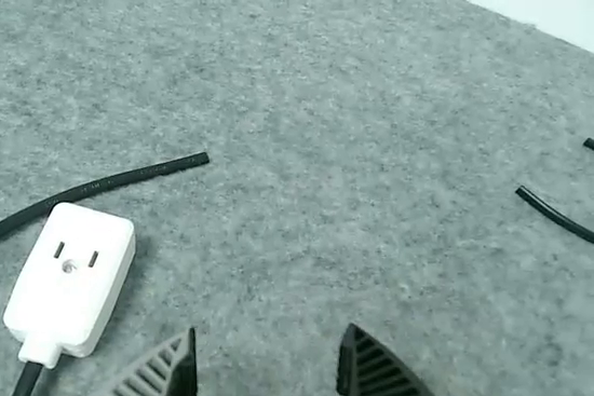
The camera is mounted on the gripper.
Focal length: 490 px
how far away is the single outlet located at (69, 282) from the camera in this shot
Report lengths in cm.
15.9 centimeters.
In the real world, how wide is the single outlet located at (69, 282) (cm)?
3.1 centimeters.
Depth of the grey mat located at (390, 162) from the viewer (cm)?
24.0 centimeters.
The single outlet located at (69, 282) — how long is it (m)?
0.047 meters.
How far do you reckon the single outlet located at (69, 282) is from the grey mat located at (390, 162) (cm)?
16.2 centimeters.
